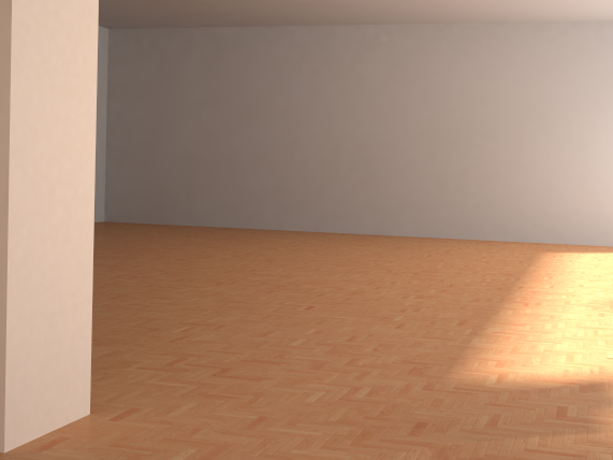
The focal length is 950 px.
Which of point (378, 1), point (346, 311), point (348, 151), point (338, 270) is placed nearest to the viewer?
point (346, 311)

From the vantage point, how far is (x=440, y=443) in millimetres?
4053

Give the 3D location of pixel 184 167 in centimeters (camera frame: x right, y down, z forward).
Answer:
(-249, -128, 1935)

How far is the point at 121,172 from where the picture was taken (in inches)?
778

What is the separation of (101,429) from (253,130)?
15.0 m

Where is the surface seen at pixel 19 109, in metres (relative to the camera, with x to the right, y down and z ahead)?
(-1.12, -0.47, 3.71)

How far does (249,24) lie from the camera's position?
1848 cm

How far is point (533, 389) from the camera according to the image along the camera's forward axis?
16.9ft

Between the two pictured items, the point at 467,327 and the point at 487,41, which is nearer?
the point at 467,327

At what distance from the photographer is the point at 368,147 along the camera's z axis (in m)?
18.2

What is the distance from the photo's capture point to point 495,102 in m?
17.5

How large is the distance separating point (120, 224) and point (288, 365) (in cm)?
1416

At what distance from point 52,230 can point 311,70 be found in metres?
14.9

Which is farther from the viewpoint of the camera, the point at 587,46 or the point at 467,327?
the point at 587,46

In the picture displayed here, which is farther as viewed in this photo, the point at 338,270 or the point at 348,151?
the point at 348,151

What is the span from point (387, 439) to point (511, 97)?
14.1 meters

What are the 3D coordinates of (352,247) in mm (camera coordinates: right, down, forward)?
(720, 275, 14847)

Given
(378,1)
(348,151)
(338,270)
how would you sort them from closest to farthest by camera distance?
(338,270)
(378,1)
(348,151)

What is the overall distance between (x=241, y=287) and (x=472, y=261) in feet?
15.5

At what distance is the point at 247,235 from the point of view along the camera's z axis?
16.8 meters

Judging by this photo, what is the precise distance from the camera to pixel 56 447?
3820mm

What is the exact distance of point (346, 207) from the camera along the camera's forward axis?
1840cm

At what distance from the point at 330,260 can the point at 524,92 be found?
6.71 meters
